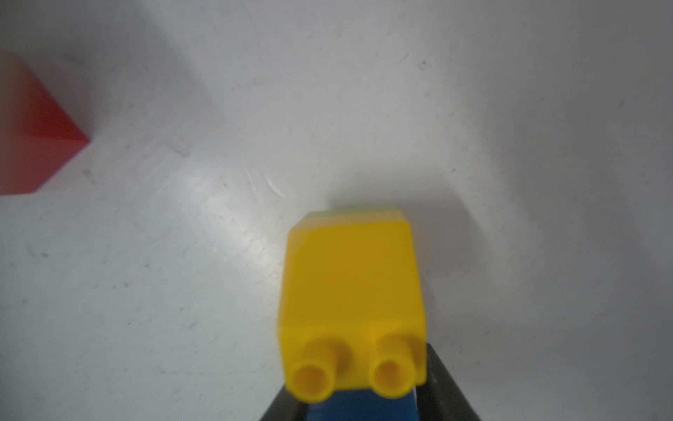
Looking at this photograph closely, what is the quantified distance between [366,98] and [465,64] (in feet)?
0.113

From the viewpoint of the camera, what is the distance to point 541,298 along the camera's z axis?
0.323 feet

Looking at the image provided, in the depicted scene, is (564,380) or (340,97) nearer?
(340,97)

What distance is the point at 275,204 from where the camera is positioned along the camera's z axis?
0.285ft

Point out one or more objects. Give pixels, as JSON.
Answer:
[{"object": "blue brick", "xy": [361, 408]}]

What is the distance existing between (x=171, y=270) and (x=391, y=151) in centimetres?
9.4

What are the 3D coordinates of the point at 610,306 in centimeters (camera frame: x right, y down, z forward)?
(11.4, 3.6, 10.0)

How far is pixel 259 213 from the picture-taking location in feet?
0.287

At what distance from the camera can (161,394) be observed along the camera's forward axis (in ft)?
0.343

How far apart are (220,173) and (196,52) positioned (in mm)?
36

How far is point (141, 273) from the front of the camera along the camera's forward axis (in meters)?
0.092

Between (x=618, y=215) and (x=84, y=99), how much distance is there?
19.6cm

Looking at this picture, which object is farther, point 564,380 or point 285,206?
point 564,380

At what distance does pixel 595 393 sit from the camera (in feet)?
0.360

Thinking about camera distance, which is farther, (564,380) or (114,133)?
(564,380)

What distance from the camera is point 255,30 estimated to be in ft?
0.243

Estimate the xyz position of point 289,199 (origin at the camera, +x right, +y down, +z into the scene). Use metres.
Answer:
(-0.019, -0.005, 0.087)

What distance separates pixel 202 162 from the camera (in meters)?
0.083
